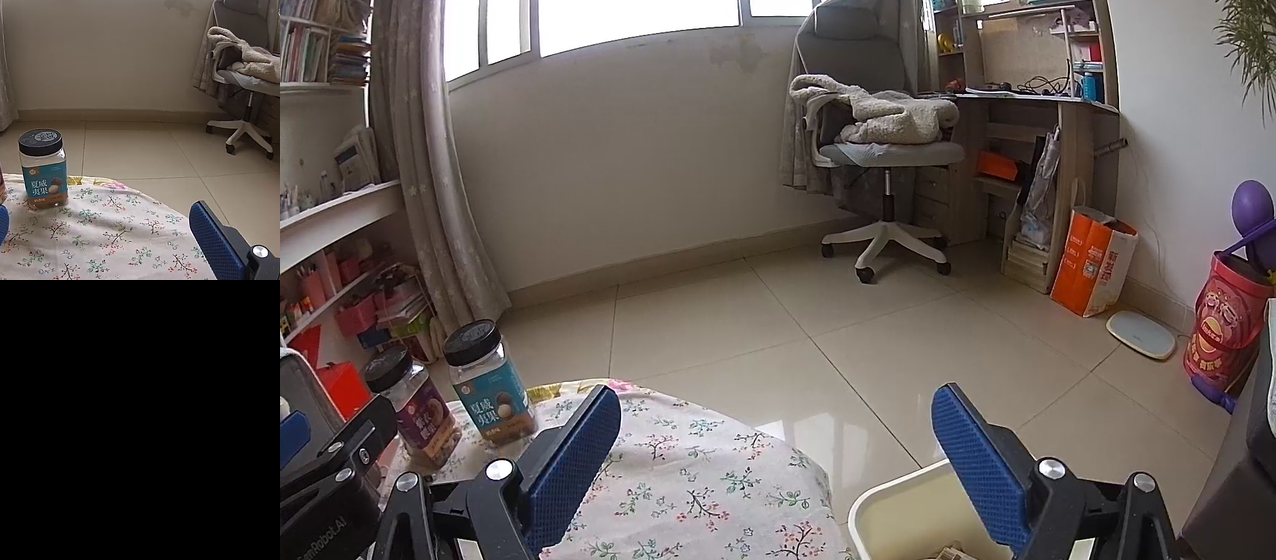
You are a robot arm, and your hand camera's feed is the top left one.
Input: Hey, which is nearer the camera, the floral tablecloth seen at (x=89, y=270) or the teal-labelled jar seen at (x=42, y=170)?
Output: The floral tablecloth.
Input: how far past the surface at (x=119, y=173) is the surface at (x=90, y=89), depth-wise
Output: 0.49 m.
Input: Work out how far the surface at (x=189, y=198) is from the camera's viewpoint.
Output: 0.97 m.
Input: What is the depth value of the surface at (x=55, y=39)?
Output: 1.37 m.
